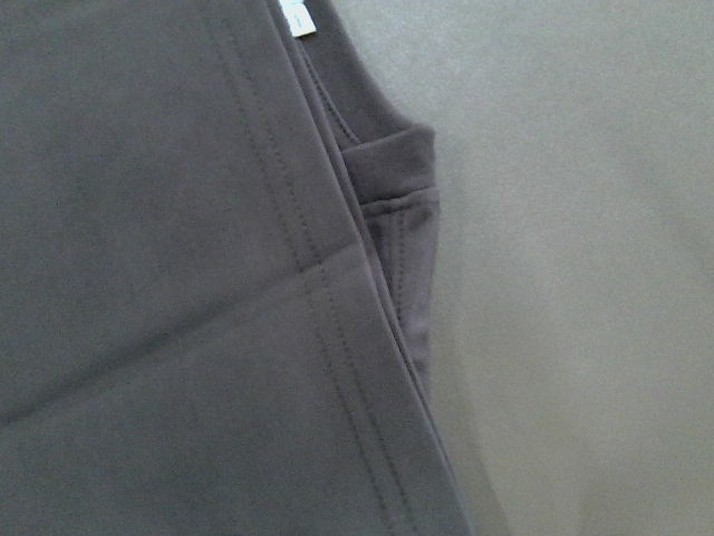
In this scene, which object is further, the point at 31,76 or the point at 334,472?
the point at 31,76

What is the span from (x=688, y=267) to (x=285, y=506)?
0.132 m

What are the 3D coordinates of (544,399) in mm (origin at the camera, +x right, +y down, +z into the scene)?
(52, 37, 144)

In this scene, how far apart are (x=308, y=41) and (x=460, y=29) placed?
0.047 meters

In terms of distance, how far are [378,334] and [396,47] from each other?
0.088 meters

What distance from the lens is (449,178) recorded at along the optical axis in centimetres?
15.4

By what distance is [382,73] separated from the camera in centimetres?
16.0

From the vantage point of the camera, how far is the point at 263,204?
15.5 centimetres

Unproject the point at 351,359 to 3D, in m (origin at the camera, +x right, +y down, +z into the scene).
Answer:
(-0.002, 0.027, 0.148)

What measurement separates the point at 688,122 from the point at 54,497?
21.5cm

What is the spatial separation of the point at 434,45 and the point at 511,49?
23 mm

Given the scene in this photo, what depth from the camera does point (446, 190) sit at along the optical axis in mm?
153

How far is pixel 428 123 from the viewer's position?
0.156 meters

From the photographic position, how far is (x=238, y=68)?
0.161 metres

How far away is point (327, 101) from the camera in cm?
15.8

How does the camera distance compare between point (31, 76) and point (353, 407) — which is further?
point (31, 76)

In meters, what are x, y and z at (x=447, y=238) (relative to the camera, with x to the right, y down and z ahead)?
(0.026, -0.008, 0.152)

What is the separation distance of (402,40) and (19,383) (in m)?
0.156

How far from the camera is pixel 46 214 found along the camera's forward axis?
0.528 feet

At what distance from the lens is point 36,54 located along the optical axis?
6.60 inches
